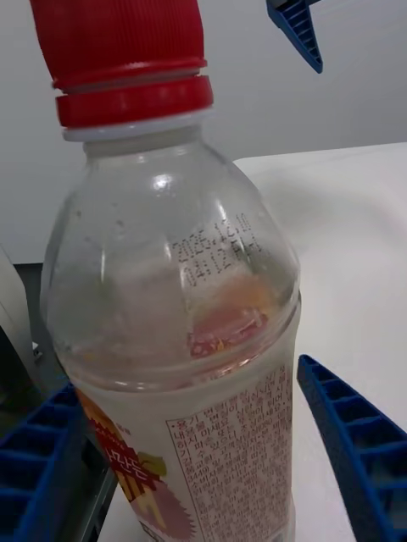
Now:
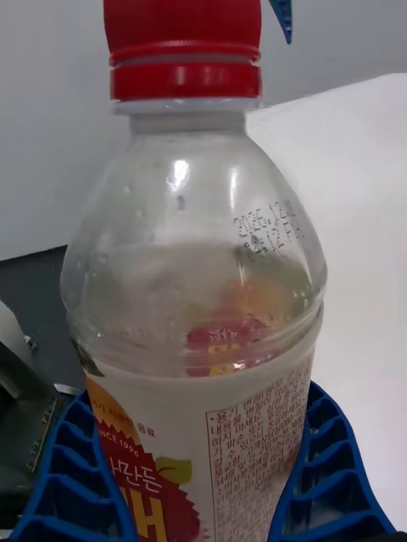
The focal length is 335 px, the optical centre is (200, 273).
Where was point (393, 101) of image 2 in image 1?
out of view
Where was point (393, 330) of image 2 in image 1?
out of view
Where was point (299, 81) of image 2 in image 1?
[382, 126]
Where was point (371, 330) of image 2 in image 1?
out of view
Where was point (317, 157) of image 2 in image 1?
out of view
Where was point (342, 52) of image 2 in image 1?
out of view
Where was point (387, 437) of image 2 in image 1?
out of view
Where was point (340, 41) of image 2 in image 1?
out of view
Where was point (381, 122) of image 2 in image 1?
out of view
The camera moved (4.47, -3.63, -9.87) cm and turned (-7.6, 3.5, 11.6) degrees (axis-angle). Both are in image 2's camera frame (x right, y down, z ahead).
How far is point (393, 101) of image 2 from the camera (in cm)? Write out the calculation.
In image 1: out of view, so can't triangulate
Depth by eye ~ 72.3 cm
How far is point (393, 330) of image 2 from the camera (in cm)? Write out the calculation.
In image 1: out of view, so can't triangulate
Depth by eye ~ 29.8 cm
